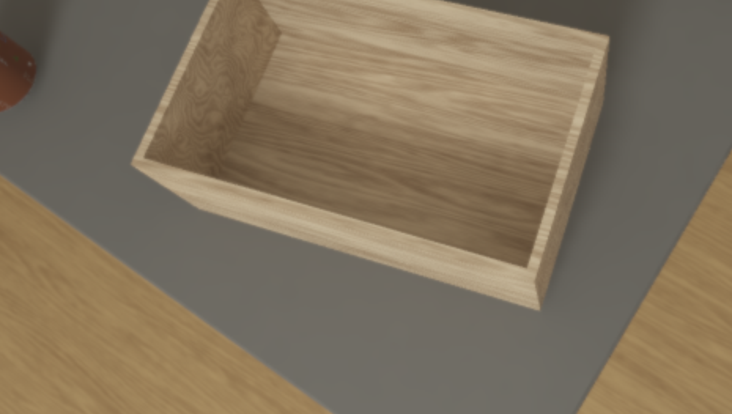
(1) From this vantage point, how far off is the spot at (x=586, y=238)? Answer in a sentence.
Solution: Along the camera's viewing axis, the spot at (x=586, y=238) is 0.412 metres out.
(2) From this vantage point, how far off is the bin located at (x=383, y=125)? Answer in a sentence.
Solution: Along the camera's viewing axis, the bin located at (x=383, y=125) is 0.467 metres out.
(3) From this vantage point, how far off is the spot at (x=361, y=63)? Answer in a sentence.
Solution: Along the camera's viewing axis, the spot at (x=361, y=63) is 0.486 metres out.
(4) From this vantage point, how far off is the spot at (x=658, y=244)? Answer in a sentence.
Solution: Along the camera's viewing axis, the spot at (x=658, y=244) is 0.399 metres out.
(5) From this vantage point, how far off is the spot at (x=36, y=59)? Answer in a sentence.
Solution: Along the camera's viewing axis, the spot at (x=36, y=59) is 0.560 metres out.
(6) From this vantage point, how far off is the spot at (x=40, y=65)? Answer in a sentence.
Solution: Along the camera's viewing axis, the spot at (x=40, y=65) is 0.557 metres out.
